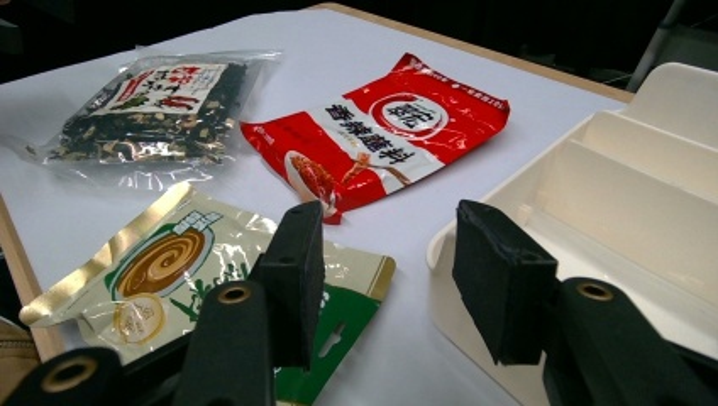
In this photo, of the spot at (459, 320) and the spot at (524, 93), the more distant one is the spot at (524, 93).
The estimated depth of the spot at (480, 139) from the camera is 319 mm.
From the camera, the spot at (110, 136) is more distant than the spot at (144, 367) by 255 mm.
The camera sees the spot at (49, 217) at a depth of 281 mm.
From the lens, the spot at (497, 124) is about 329 mm away.
